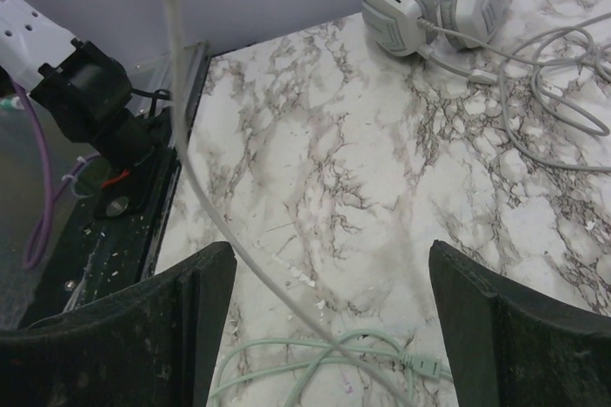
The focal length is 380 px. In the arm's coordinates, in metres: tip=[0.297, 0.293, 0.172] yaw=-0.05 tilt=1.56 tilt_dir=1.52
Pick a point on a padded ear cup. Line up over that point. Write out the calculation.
Padded ear cup: at (429, 11)
Spot straight below the gripper: (388, 365)
Gap right in the image ~ 0.085 m
Gap up in the image ~ 0.344 m
Image right, in the arm's axes = (cos(yaw), sin(yaw)) = (cos(-0.05), sin(-0.05)) = (0.999, -0.050)
Image up, in the arm's axes = (-sin(yaw), cos(yaw)) = (0.050, 0.999)
Move = gap right * image right + gap up * image up = 0.085 * (0.999, -0.050) + 0.344 * (0.050, 0.999) = (0.102, 0.339) m
New position = tip + move = (0.297, 0.293) + (0.102, 0.339) = (0.399, 0.632) m
Length of the move = sqrt(0.102**2 + 0.339**2) = 0.354 m
Lined up before the move (within 0.02 m)? 0.354 >= 0.02, so no
